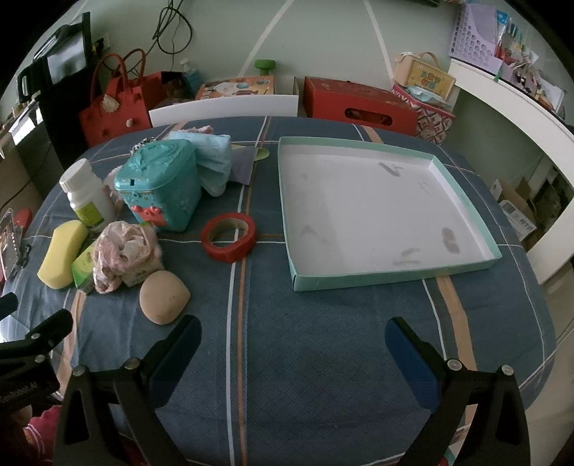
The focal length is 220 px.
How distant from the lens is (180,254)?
0.214 meters

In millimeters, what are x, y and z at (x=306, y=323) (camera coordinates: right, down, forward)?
(14, 60, 182)

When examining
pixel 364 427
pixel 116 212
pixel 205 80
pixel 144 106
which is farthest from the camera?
pixel 205 80

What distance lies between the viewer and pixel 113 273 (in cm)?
15.9

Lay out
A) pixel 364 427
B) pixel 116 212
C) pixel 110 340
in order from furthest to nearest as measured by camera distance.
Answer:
pixel 116 212 > pixel 110 340 > pixel 364 427

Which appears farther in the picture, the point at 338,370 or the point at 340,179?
the point at 340,179

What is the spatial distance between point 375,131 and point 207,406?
1.831ft

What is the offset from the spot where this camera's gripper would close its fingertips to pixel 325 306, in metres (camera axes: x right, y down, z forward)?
(0.030, 0.011, 0.062)

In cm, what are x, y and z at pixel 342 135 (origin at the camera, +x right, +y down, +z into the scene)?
(10.3, -23.4, 38.7)

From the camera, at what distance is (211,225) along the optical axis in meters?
0.221

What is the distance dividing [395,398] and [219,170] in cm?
29.2

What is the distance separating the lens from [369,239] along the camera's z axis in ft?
0.769

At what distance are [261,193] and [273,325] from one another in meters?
0.163

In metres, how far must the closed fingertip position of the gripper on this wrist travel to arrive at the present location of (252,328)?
0.064

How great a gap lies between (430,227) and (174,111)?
61.8cm

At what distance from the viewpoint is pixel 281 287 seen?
200mm

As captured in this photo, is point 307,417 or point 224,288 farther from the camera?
point 224,288

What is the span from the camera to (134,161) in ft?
0.575

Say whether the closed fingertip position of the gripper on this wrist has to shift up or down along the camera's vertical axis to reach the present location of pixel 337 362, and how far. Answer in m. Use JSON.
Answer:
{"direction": "down", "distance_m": 0.053}

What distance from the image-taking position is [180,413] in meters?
0.127

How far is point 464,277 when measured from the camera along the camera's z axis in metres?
0.213

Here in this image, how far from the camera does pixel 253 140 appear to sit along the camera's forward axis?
35.1 centimetres

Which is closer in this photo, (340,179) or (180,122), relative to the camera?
(340,179)

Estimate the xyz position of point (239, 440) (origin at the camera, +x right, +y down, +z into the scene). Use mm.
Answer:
(-39, 144, 121)

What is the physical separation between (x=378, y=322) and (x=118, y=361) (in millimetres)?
248

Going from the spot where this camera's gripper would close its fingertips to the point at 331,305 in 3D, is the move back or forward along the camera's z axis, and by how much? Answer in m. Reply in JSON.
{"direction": "forward", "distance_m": 0.063}

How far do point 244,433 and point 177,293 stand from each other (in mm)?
131
